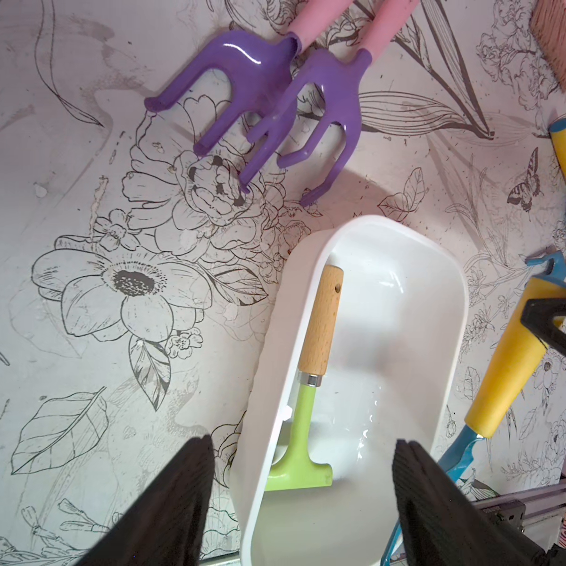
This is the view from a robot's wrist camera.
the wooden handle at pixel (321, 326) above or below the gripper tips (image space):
Above.
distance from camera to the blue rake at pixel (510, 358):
18 cm.
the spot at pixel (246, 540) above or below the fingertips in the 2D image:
Below.
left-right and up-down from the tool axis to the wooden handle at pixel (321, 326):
Right 1 cm, down 5 cm.
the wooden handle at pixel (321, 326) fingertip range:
15 cm.
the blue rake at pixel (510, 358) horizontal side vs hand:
Right.
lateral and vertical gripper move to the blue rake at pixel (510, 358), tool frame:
Right 12 cm, down 3 cm.
